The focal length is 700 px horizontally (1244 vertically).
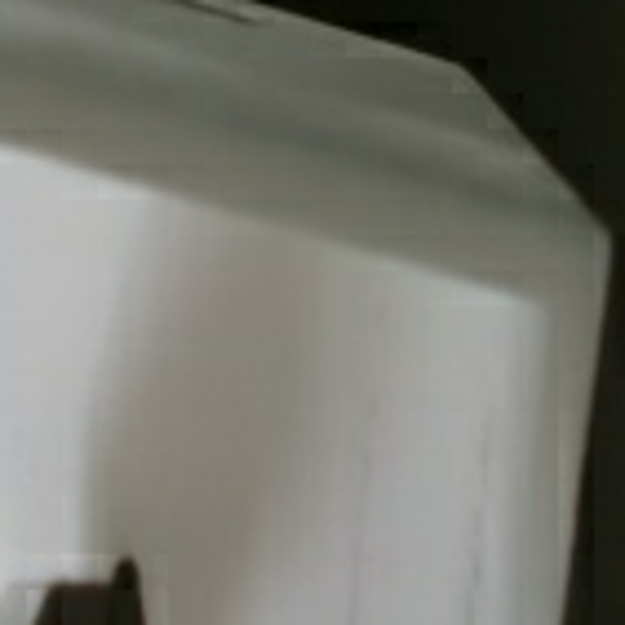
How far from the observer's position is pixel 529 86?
0.170m

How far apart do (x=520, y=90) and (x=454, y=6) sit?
21mm

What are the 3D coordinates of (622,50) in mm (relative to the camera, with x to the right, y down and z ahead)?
(77, -36, 166)

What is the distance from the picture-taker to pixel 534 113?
6.71 inches

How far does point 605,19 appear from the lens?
0.542ft

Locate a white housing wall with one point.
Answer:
(241, 352)

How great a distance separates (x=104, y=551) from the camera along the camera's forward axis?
10.4cm

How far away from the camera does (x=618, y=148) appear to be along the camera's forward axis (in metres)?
0.170

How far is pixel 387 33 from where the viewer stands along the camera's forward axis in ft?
0.563

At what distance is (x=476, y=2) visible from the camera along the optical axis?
0.551 feet

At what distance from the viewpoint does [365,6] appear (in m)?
0.171

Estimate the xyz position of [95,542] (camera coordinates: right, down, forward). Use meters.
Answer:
(-0.030, 0.018, 0.104)
